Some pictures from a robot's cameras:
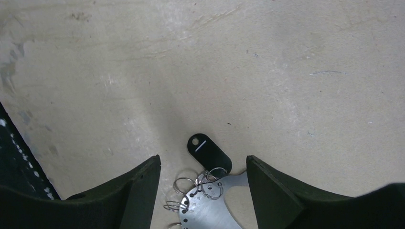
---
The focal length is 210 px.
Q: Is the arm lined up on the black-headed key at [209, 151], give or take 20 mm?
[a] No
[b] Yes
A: [a] No
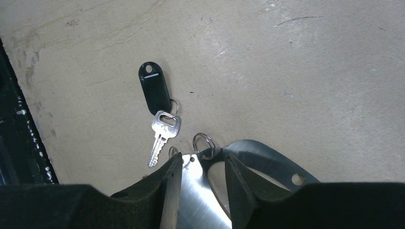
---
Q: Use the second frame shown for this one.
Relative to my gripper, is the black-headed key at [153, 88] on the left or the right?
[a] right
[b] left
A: [b] left
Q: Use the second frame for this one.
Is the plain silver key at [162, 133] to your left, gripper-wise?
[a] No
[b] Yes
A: [b] Yes
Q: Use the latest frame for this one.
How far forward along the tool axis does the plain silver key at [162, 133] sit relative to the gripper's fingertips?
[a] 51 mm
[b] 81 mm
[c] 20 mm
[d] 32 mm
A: [d] 32 mm
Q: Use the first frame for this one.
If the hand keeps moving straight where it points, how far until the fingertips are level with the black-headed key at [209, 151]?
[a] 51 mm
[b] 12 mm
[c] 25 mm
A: [c] 25 mm
